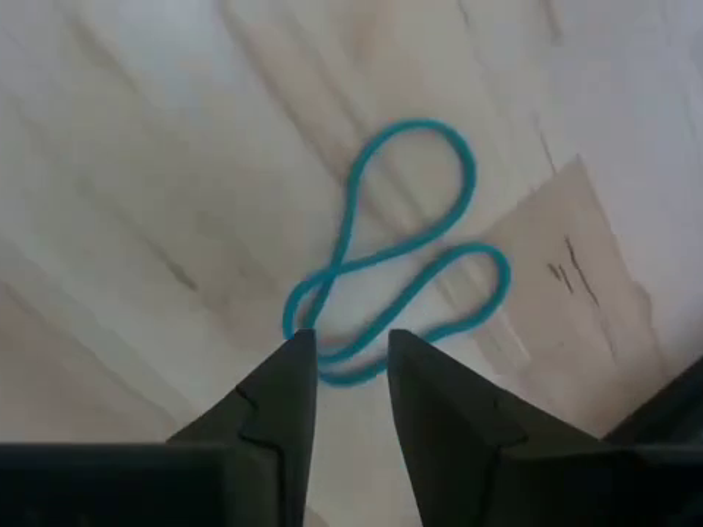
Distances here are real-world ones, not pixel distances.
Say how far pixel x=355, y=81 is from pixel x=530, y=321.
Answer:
0.096 m
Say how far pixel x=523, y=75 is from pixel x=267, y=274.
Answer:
0.088 m
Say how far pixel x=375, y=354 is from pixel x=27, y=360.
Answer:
0.094 m
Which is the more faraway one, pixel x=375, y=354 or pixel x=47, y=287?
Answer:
Pixel x=375, y=354
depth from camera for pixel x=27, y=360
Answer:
0.111 m
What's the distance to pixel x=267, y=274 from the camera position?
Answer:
0.126 m
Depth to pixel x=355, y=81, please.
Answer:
0.119 m
